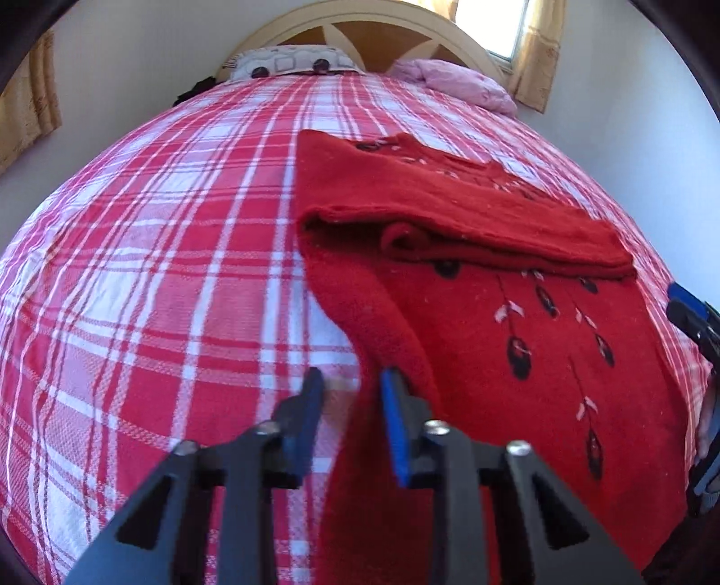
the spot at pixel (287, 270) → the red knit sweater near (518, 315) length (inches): 6
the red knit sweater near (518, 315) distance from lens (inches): 6
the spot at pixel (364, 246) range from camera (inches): 7
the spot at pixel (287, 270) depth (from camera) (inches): 6
